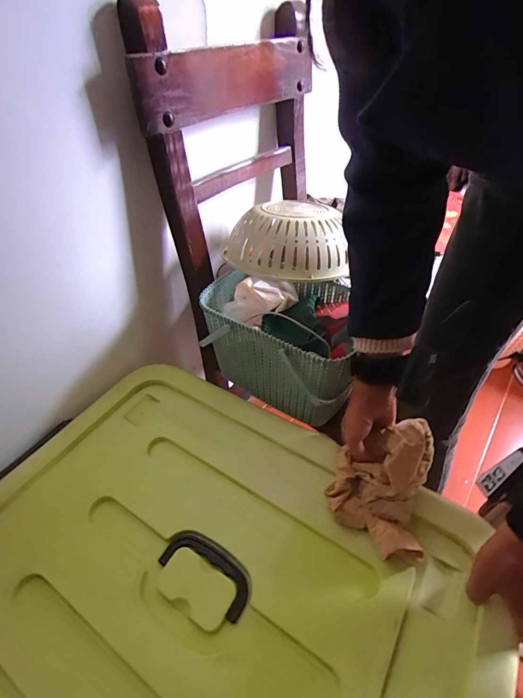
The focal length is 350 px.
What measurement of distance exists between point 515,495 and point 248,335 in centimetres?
35.8

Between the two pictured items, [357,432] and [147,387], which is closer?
[357,432]

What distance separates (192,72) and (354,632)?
0.713m

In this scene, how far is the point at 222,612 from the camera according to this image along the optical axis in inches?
16.14

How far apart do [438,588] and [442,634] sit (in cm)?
4.4

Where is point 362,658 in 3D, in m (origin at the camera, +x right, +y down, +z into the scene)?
(0.109, 0.331, 0.380)

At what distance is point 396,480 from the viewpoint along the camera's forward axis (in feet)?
1.428

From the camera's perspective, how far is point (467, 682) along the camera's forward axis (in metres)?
0.351

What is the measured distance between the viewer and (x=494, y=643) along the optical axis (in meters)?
0.367

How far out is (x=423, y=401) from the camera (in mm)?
419

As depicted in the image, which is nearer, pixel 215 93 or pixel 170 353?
pixel 215 93

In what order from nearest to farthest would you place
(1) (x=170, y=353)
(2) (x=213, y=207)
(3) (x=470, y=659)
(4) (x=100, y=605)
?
(3) (x=470, y=659), (4) (x=100, y=605), (2) (x=213, y=207), (1) (x=170, y=353)

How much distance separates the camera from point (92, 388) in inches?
23.36

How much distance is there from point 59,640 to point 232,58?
30.57 inches

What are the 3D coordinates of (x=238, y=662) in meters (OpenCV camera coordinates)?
(-0.025, 0.340, 0.384)

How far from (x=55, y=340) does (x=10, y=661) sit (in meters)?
0.362

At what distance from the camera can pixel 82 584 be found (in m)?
0.434

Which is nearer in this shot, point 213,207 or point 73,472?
point 73,472

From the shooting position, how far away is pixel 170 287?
65.3 centimetres

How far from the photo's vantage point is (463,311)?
15.84 inches

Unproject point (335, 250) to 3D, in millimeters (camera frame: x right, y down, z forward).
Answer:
(120, -160, 574)

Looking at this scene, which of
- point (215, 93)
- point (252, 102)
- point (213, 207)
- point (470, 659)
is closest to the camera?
point (470, 659)

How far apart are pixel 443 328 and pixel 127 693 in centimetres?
52.3
